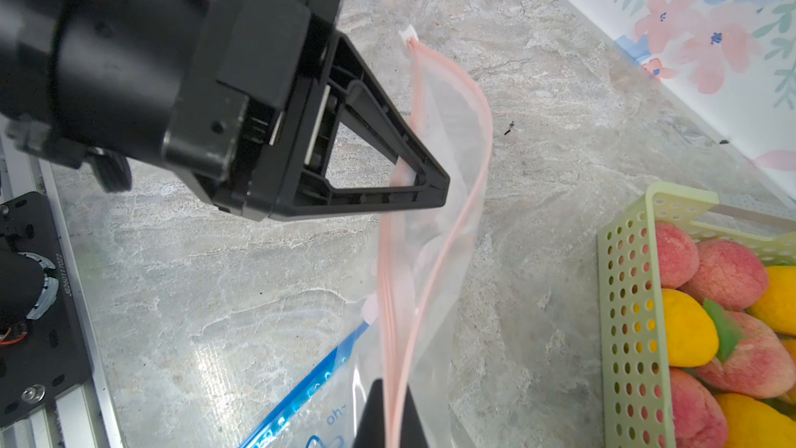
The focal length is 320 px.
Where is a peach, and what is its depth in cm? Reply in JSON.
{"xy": [756, 373], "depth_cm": 26.0}
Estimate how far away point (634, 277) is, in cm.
28.3
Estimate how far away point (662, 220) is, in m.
0.311
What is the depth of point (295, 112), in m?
0.107
